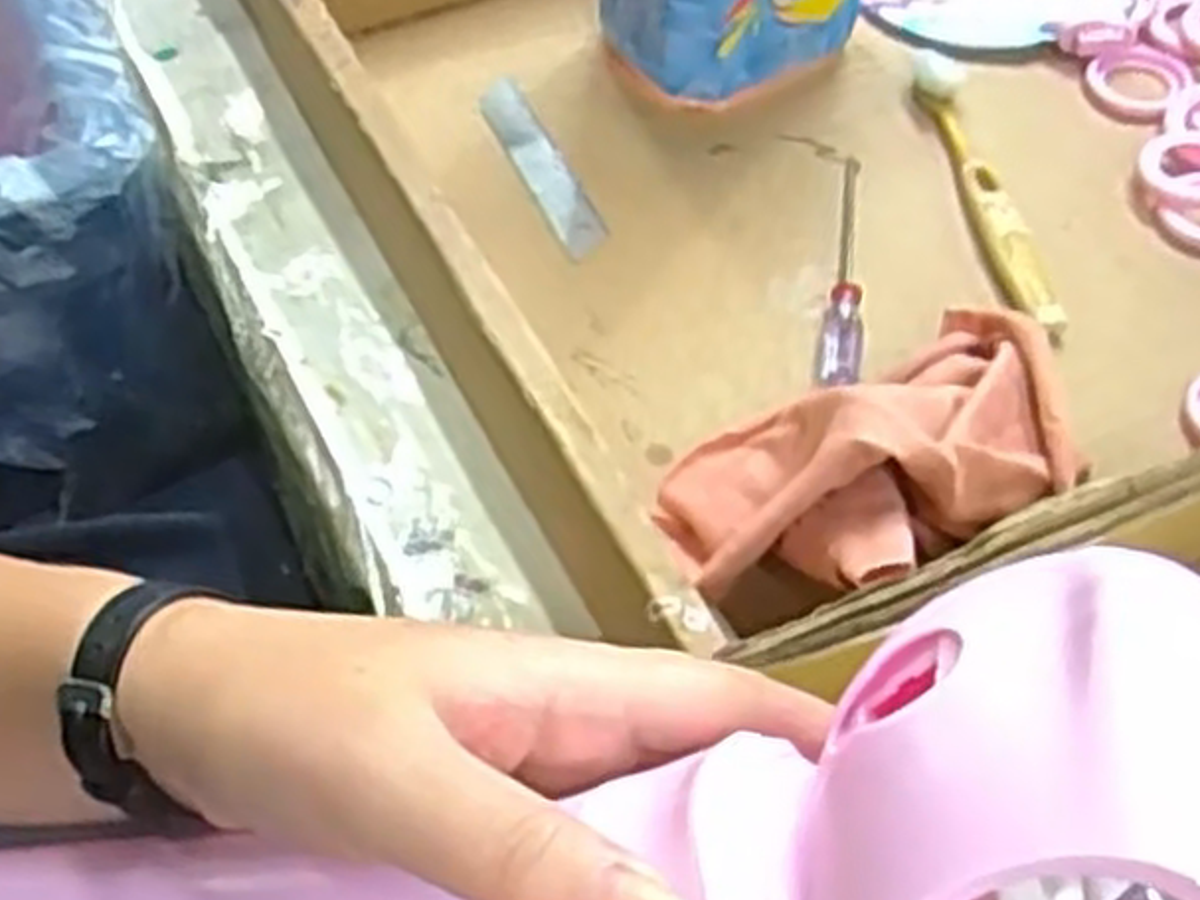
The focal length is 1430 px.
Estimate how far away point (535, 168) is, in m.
0.52
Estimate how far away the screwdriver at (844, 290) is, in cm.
48.2
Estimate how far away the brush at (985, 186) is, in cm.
50.1
